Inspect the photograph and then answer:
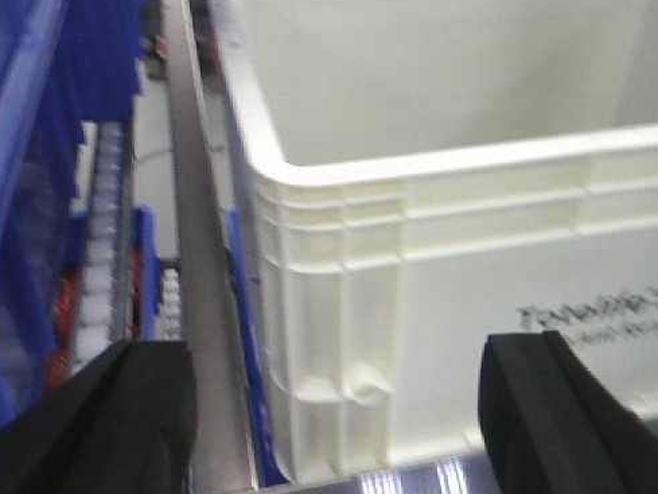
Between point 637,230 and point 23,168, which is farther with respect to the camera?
point 23,168

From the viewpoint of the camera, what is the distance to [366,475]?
0.399 metres

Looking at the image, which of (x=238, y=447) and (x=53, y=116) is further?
(x=53, y=116)

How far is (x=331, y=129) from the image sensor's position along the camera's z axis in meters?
0.565

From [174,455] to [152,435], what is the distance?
0.040 ft

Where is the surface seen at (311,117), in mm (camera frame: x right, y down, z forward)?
(-15, -108, 552)

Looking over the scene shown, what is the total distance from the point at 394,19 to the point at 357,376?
0.964ft

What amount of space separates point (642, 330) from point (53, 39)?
485 mm

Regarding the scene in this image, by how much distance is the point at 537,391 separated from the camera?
9.7 cm

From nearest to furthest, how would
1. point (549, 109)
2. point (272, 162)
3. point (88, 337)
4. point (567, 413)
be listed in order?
point (567, 413) → point (272, 162) → point (88, 337) → point (549, 109)

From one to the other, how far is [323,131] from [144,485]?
0.491m

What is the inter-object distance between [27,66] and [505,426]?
0.476 meters

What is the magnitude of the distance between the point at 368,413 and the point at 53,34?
0.400m

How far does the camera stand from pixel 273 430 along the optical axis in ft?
1.322

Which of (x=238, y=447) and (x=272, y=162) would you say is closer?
(x=272, y=162)

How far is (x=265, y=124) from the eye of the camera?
31.7 centimetres

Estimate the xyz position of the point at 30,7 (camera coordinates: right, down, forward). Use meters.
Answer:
(-0.249, -0.200, 0.552)

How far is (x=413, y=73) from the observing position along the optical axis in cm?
55.0

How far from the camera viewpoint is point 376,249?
31.3cm

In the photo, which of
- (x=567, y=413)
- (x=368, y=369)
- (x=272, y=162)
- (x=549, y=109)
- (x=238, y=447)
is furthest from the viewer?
(x=549, y=109)

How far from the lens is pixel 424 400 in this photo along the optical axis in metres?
0.395

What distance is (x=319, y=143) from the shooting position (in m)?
0.568

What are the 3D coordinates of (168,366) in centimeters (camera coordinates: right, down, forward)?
(-2.6, 2.0, 11.1)
